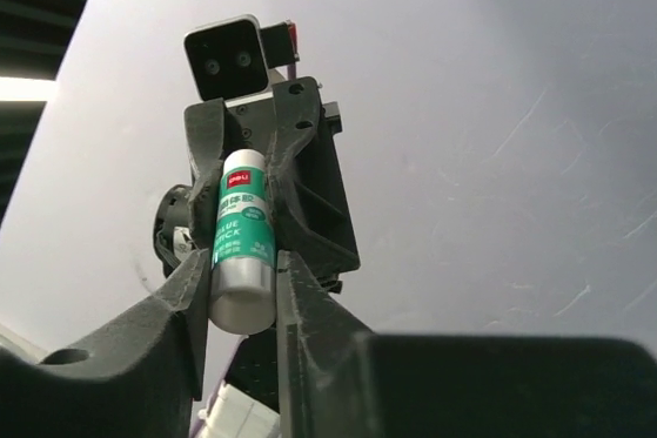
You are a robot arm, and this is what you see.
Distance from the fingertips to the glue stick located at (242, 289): 0.015 m.
